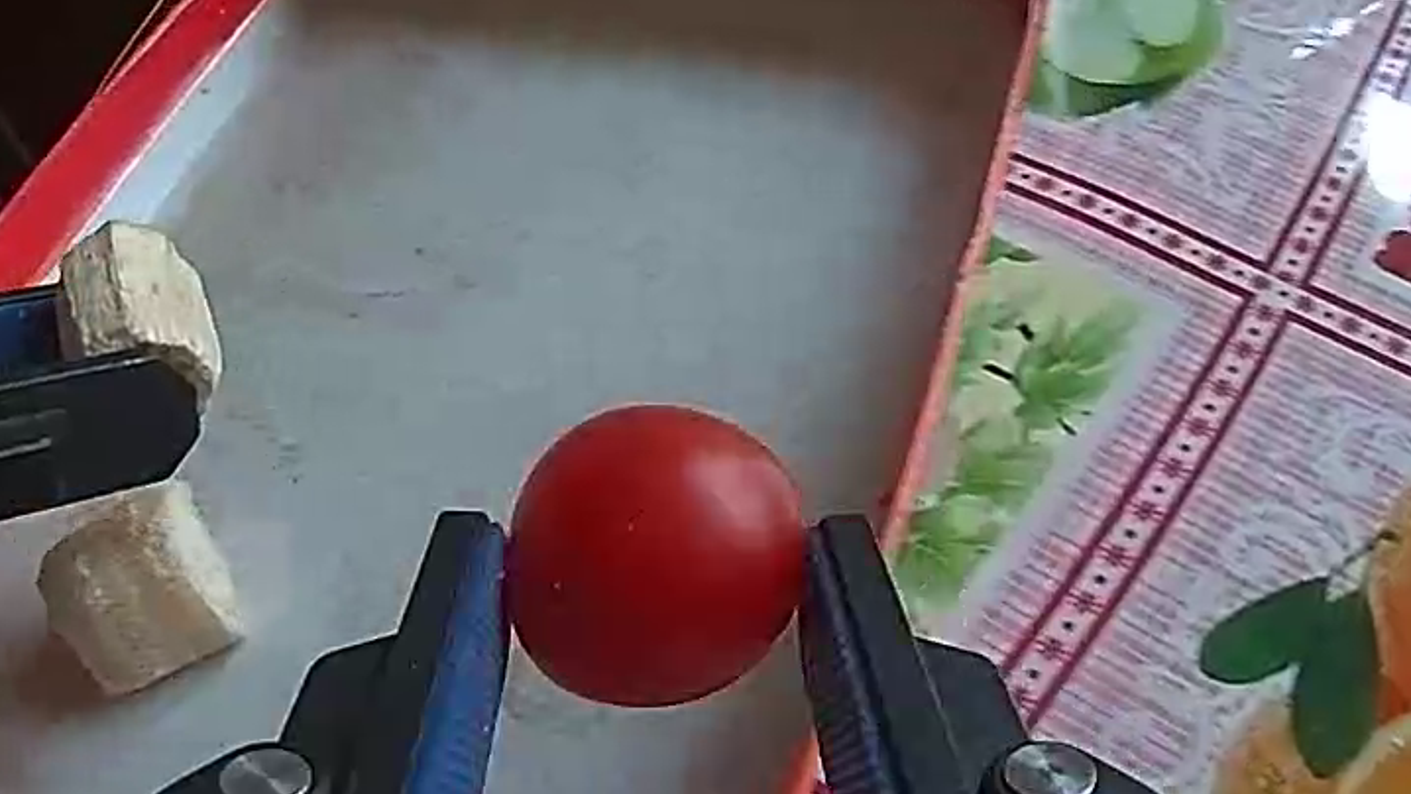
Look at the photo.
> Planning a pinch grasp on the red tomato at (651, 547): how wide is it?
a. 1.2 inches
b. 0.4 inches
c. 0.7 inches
a. 1.2 inches
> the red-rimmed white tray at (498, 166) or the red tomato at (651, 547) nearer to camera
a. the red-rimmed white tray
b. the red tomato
b. the red tomato
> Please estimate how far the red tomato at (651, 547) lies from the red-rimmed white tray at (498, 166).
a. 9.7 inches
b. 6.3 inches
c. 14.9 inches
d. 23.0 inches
b. 6.3 inches
